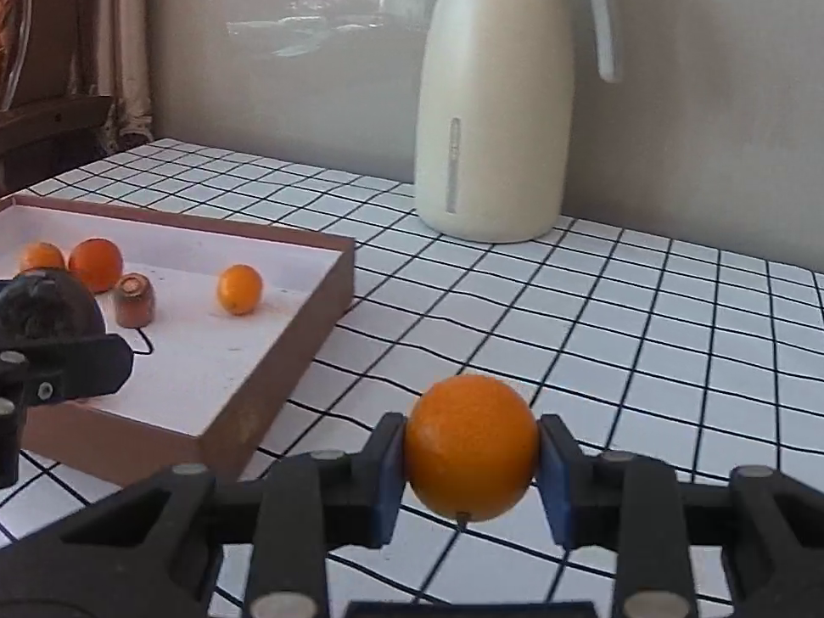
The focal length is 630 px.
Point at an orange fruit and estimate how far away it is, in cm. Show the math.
Position in the image: (471, 436)
Edge pixels: (471, 374), (471, 520)
Span in the image = 520 − 374 = 146 px
True span ≈ 2.8 cm
Depth = focal length × true span / span in the image = 630 × 2.8 / 146 = 12.1 cm
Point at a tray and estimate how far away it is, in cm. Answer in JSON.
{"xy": [212, 379], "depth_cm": 33.5}
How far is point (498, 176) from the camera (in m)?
0.500
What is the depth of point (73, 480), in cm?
24.6
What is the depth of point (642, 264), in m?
0.525
